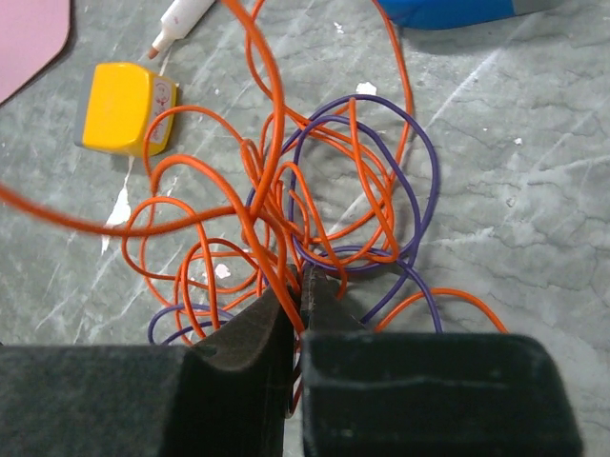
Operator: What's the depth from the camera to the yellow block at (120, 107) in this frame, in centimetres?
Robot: 19.4
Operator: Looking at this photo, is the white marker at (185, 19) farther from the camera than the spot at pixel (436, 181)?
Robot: Yes
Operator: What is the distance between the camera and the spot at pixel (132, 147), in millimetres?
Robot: 195
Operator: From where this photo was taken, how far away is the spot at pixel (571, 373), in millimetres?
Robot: 110
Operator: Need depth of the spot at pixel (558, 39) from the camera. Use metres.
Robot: 0.117
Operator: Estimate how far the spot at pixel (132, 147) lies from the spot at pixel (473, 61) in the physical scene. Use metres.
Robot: 0.150
